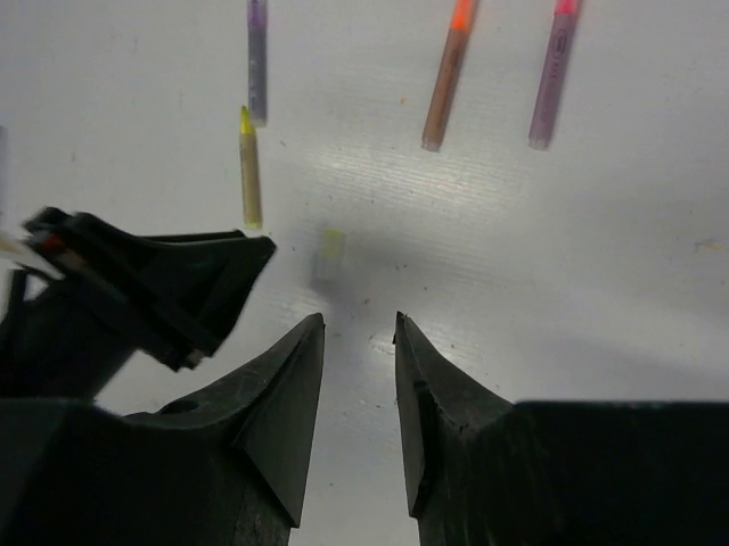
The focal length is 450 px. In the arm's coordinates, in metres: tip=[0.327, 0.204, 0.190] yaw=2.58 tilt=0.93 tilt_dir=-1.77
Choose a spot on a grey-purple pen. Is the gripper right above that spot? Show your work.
Grey-purple pen: at (542, 133)
Spot straight below the gripper: (481, 291)
Error right in the picture ≈ 0.040 m
Error up in the picture ≈ 0.102 m
Picture right, in the arm's axes = (cos(yaw), sin(yaw)) = (cos(2.58), sin(2.58)) = (-0.846, 0.533)
Picture up, in the arm's axes = (-sin(yaw), cos(yaw)) = (-0.533, -0.846)
Move = error right * picture right + error up * picture up = 0.040 * (-0.846, 0.533) + 0.102 * (-0.533, -0.846) = (-0.088, -0.065) m
Target = tip + move = (0.327, 0.204) + (-0.088, -0.065) = (0.239, 0.139) m
Length of the move = sqrt((-0.088)^2 + (-0.065)^2) = 0.109 m
Lined up (within 0.02 m)? 0.109 >= 0.02, so no
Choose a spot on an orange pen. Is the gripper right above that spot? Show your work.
Orange pen: at (457, 40)
Spot straight below the gripper: (481, 291)
Error right in the picture ≈ -0.015 m
Error up in the picture ≈ 0.171 m
Picture right, in the arm's axes = (cos(yaw), sin(yaw)) = (cos(2.58), sin(2.58)) = (-0.846, 0.533)
Picture up, in the arm's axes = (-sin(yaw), cos(yaw)) = (-0.533, -0.846)
Move = error right * picture right + error up * picture up = -0.015 * (-0.846, 0.533) + 0.171 * (-0.533, -0.846) = (-0.078, -0.153) m
Target = tip + move = (0.327, 0.204) + (-0.078, -0.153) = (0.249, 0.051) m
Length of the move = sqrt((-0.078)^2 + (-0.153)^2) = 0.172 m
Lined up (within 0.02 m)? 0.172 >= 0.02, so no
